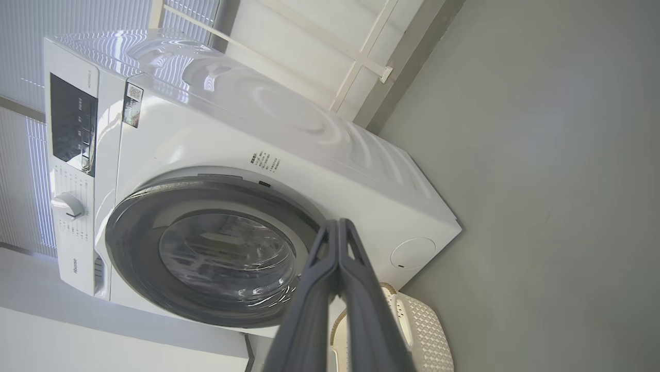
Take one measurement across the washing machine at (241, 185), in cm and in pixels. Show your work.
Physical span ≈ 59.7 cm
Edge pixels: (212, 324), (264, 76)
Span in the image = √((264 − 212)² + (324 − 76)²) = 253 px
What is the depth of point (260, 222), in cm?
44.4
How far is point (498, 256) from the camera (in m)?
0.451
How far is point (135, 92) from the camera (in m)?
0.336
